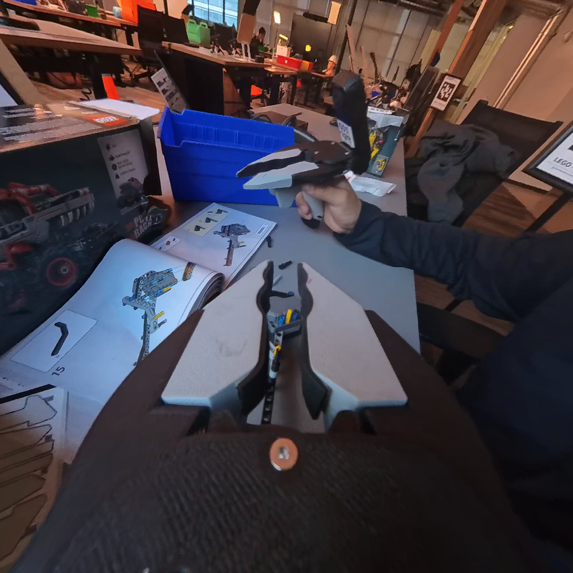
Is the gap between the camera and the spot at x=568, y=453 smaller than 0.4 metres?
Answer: Yep.
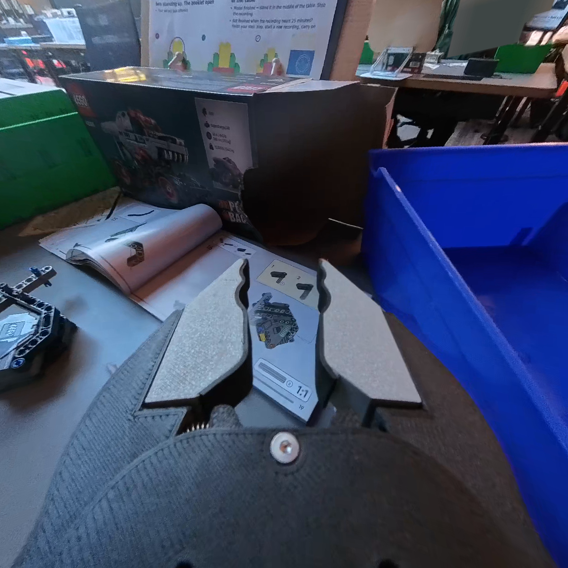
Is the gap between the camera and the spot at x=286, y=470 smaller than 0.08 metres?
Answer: Yep.
